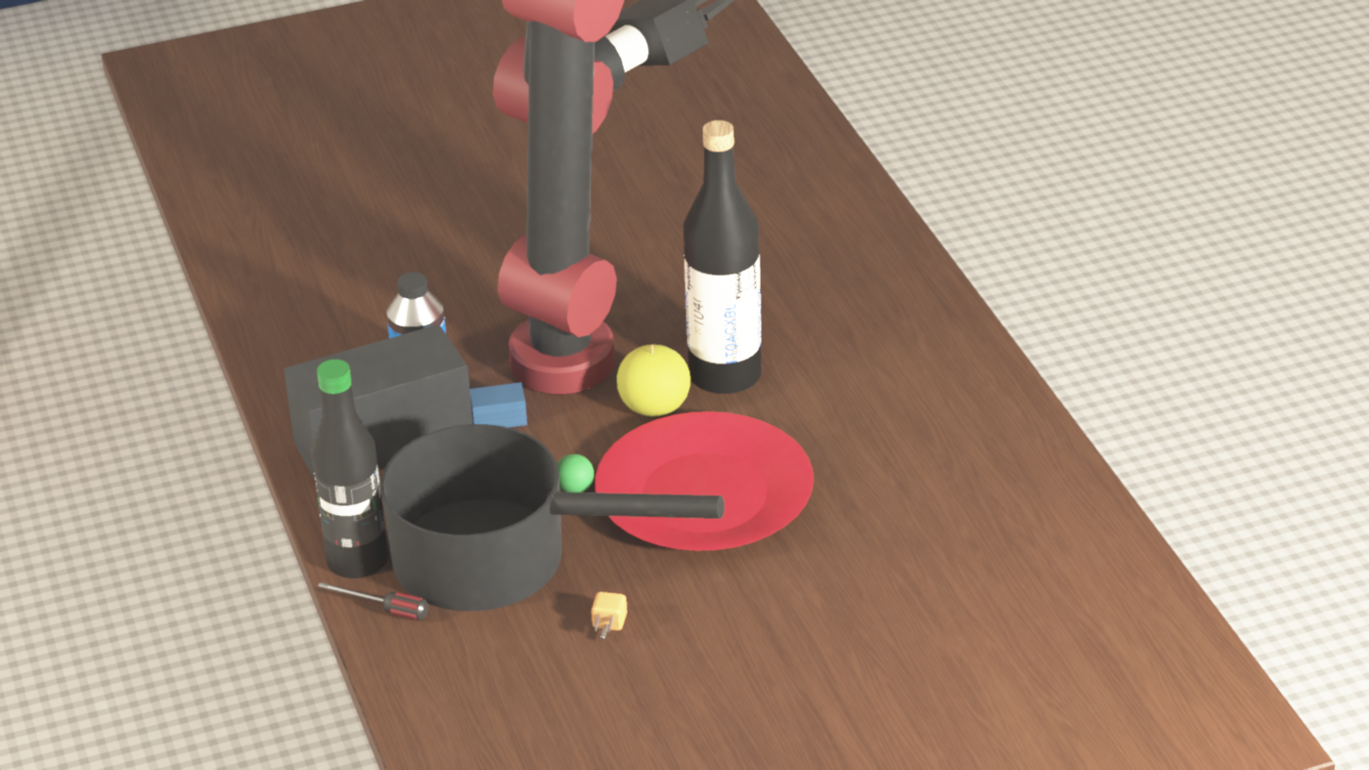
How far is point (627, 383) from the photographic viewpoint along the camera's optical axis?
3.063 meters

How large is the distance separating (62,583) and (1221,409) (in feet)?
5.454

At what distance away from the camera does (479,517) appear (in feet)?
9.751

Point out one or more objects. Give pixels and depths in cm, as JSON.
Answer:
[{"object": "plate", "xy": [710, 465], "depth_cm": 302.5}, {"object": "plug", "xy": [608, 612], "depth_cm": 282.6}]

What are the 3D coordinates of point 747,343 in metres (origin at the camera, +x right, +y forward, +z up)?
(0.065, 3.095, 0.043)

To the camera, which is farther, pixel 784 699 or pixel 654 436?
pixel 654 436

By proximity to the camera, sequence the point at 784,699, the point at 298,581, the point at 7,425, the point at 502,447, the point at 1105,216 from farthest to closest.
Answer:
the point at 1105,216 → the point at 7,425 → the point at 298,581 → the point at 502,447 → the point at 784,699

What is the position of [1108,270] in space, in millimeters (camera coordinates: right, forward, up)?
(653, 4647, 177)

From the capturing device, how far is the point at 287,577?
413.3 centimetres

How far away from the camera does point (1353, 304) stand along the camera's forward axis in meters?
4.558

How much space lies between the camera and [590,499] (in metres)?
2.837

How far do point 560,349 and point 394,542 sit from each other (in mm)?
346

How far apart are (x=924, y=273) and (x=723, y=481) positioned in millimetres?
418

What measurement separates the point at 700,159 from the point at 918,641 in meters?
0.850

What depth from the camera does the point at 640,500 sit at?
9.249 feet

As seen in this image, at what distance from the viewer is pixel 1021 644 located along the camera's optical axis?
2.808m

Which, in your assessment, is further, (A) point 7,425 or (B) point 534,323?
(A) point 7,425

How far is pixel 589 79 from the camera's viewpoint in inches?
116.84
